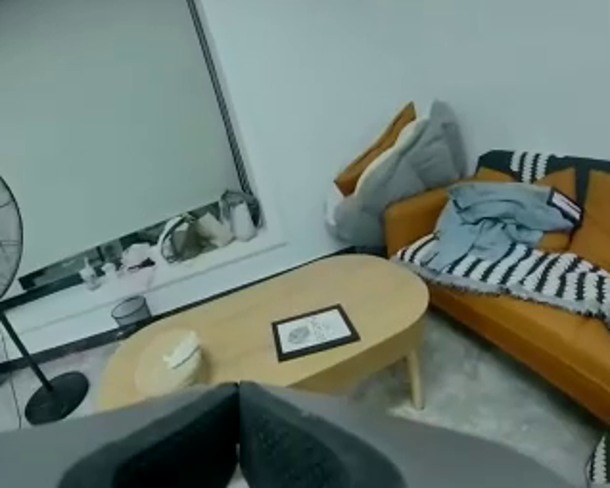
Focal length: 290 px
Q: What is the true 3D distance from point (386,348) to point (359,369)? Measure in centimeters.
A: 8.2 centimeters
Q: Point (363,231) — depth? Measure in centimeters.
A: 141.9 centimeters
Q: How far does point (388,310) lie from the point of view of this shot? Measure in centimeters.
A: 76.5 centimeters
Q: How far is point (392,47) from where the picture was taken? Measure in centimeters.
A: 160.2 centimeters
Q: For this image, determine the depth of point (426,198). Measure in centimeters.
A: 128.6 centimeters
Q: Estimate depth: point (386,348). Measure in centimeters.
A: 68.9 centimeters
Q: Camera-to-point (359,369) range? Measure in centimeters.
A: 67.1 centimeters
